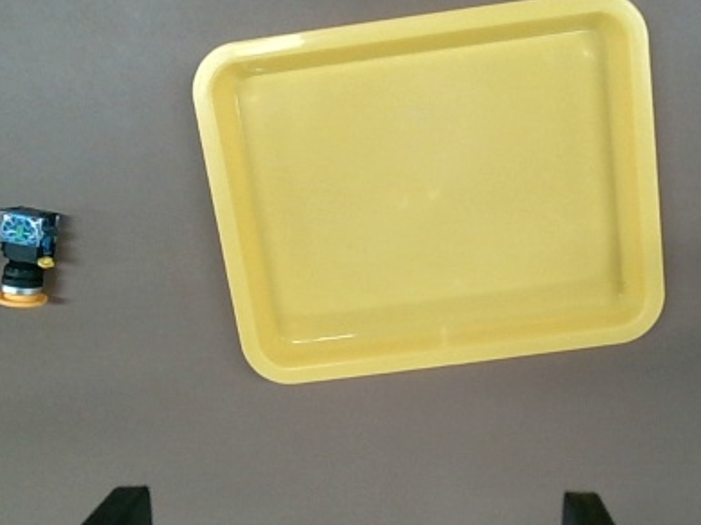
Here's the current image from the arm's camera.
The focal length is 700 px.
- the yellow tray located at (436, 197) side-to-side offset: Right 34 millimeters
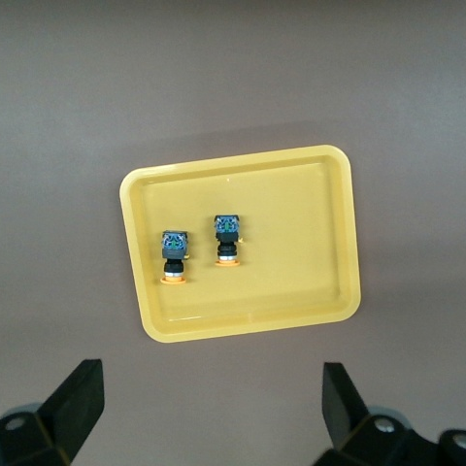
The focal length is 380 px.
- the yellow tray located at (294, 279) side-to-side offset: Right 97 millimeters
